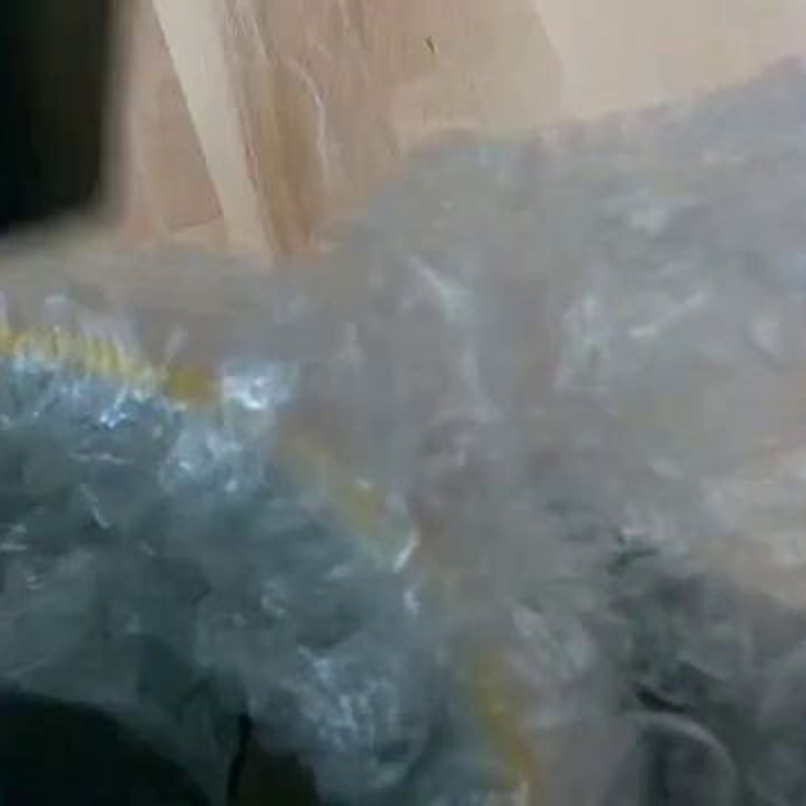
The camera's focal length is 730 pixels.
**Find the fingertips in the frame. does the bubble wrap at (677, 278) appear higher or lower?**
higher

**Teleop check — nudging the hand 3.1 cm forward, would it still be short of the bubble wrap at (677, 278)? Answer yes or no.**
yes

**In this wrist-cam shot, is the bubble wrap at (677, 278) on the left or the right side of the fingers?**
right

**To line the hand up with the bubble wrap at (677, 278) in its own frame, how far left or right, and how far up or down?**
right by 6.9 cm, up by 2.5 cm

